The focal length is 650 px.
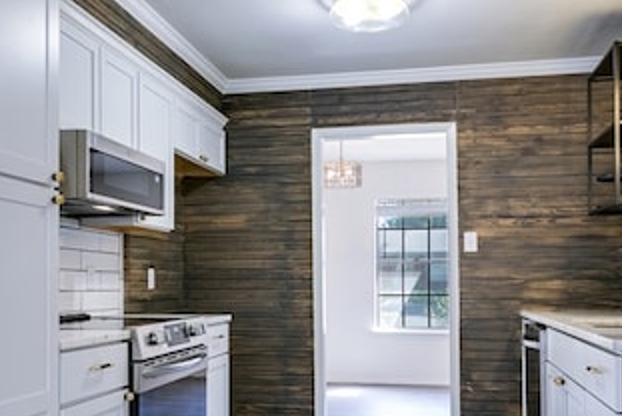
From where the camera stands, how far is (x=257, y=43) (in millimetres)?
3975

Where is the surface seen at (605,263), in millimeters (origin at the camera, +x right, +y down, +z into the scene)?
(1856, 357, 4139)

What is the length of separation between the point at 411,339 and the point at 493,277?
289cm

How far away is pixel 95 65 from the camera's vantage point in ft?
9.61

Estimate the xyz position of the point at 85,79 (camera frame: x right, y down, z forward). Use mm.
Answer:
(-960, -538, 2837)

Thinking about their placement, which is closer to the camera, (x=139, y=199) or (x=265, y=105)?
(x=139, y=199)

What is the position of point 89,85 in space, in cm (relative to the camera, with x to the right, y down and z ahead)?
(-95, -52, 287)

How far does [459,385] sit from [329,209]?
3476 millimetres

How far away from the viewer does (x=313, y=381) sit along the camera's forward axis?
4374mm

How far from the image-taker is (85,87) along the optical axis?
9.30 feet

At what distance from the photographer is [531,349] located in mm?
3595

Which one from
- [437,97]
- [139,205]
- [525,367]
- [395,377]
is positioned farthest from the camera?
[395,377]

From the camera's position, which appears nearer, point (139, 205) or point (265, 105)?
point (139, 205)

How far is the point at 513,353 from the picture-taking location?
415cm

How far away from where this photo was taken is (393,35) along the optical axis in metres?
3.86

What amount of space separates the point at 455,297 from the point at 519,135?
112 centimetres

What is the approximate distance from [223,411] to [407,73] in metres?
2.48

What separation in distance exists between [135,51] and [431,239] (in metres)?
4.61

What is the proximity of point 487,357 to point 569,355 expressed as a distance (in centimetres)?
160

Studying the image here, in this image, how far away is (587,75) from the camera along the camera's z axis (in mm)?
4296

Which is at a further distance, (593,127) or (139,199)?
(593,127)

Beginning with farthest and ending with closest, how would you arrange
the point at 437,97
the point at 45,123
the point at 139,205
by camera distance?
the point at 437,97 > the point at 139,205 > the point at 45,123

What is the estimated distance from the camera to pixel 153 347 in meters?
2.61
